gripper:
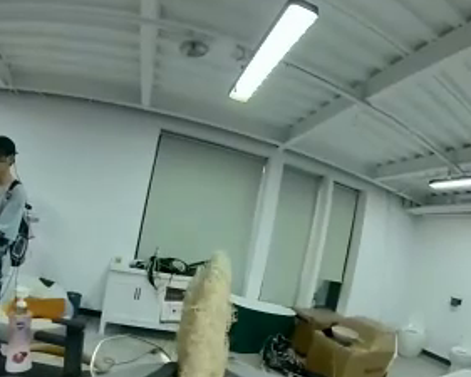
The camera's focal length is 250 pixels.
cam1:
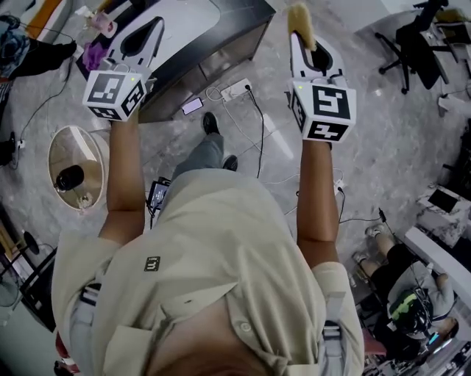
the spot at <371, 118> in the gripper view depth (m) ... 2.81
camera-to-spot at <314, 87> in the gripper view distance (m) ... 2.56
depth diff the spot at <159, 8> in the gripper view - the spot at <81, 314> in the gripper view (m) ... -0.69
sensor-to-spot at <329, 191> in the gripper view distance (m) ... 3.95
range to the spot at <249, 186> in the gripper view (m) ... 3.64
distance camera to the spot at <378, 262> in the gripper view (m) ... 4.05
